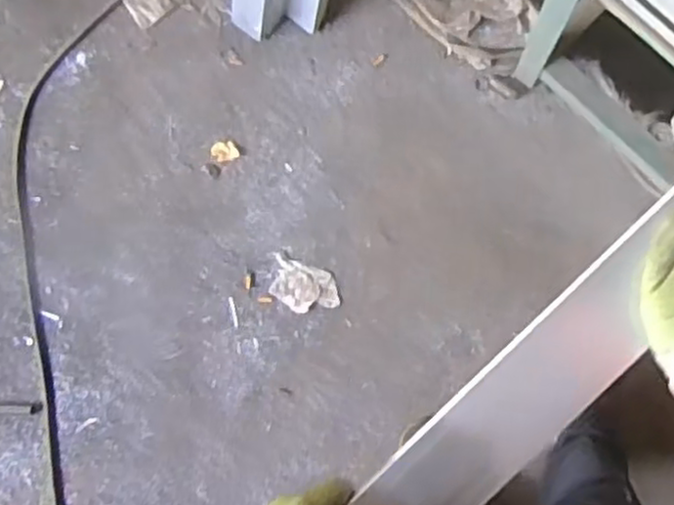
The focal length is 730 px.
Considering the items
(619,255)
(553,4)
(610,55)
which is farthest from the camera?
(610,55)

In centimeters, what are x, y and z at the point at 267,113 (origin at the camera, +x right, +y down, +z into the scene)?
(-13.5, -27.0, 139.5)

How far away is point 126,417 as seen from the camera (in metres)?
1.418

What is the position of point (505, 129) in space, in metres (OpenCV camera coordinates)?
(0.317, -0.233, 1.348)

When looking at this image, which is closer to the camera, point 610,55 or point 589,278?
point 589,278

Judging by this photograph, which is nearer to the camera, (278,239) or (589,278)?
(589,278)

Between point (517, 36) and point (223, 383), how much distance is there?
847mm

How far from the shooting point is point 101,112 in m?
1.420

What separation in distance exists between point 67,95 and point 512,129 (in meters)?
0.862

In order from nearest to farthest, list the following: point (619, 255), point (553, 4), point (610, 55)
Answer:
point (619, 255)
point (553, 4)
point (610, 55)

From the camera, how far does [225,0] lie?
140.8 cm

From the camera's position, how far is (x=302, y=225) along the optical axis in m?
1.395

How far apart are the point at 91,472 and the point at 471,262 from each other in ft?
2.655

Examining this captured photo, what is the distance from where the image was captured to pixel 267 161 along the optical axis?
4.611 feet

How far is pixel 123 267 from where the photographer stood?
1.431 meters

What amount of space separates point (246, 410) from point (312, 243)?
1.088 ft

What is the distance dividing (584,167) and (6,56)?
1136mm

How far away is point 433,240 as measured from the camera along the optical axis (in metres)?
1.359

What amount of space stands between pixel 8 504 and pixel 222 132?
80.2 cm

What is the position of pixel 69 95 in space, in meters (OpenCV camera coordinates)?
(-0.523, -0.310, 1.420)

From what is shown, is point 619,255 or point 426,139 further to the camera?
point 426,139

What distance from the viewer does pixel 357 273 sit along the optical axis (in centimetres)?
137.8

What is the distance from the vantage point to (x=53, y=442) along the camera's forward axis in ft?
4.657
